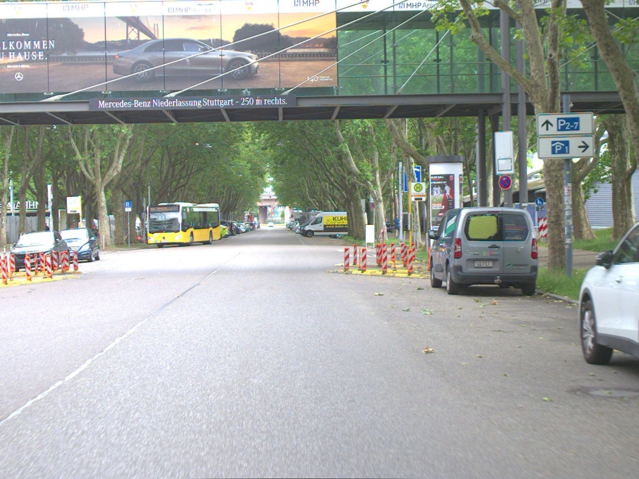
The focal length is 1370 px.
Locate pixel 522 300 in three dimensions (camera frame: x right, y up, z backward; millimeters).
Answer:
(3883, -1166, -26226)

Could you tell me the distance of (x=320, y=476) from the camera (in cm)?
835

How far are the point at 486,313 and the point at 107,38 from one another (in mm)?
21211

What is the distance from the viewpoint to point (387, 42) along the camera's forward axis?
39.9 metres

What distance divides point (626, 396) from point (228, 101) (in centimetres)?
2847

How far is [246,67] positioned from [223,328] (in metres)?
21.8

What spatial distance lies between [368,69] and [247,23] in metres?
3.81

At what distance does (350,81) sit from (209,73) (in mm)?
4181

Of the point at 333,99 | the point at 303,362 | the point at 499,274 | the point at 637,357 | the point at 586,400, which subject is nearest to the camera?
the point at 586,400

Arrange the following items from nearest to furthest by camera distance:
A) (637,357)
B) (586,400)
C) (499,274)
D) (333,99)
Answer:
1. (586,400)
2. (637,357)
3. (499,274)
4. (333,99)

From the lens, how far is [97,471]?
8.42 metres

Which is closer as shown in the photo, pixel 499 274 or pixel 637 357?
pixel 637 357

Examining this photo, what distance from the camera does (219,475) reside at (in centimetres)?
832

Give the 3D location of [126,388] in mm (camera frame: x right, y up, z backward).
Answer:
(-1779, -1362, -12552)

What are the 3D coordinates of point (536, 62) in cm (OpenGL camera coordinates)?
(630, 511, -3986)

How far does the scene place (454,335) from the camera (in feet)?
60.3

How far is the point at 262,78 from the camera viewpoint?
40405 mm

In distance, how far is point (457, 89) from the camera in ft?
132

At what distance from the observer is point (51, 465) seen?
8.72 meters

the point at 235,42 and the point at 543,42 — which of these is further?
the point at 235,42

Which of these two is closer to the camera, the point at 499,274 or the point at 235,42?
the point at 499,274

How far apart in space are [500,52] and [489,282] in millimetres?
8264

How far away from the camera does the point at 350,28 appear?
131 feet
